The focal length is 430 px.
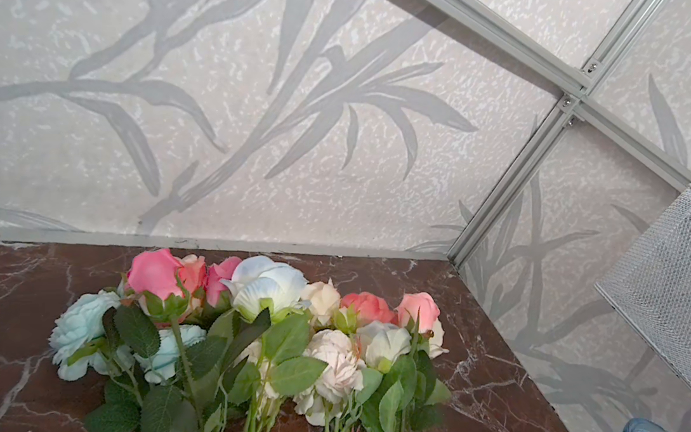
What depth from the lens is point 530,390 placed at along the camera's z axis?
0.66 metres

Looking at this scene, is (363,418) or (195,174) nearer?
(363,418)

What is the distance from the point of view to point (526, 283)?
794 millimetres

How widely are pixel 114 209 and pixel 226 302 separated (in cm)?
19.7

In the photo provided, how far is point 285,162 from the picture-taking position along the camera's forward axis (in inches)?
23.61

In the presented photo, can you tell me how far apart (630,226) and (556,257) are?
0.14m

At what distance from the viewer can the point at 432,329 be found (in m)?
0.56

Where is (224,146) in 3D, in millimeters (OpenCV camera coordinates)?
(-145, -78, 547)

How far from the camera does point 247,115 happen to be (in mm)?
534

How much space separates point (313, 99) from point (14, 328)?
1.233ft

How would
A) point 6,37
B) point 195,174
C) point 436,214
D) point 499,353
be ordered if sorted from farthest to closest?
point 436,214 > point 499,353 > point 195,174 > point 6,37

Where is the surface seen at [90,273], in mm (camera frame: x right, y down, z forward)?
(-266, 58, 475)

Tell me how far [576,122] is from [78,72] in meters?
0.74

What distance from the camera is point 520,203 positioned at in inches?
32.35

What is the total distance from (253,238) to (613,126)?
601 millimetres

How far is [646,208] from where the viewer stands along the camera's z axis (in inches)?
25.20

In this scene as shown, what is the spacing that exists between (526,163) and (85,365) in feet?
2.40

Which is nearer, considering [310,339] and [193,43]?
[193,43]

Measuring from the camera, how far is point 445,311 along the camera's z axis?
2.353ft

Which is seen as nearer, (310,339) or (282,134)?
(310,339)

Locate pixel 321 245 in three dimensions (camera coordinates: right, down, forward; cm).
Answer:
(-3.7, 4.7, 71.3)

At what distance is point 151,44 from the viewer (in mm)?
446

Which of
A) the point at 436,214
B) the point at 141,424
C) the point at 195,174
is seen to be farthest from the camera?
the point at 436,214
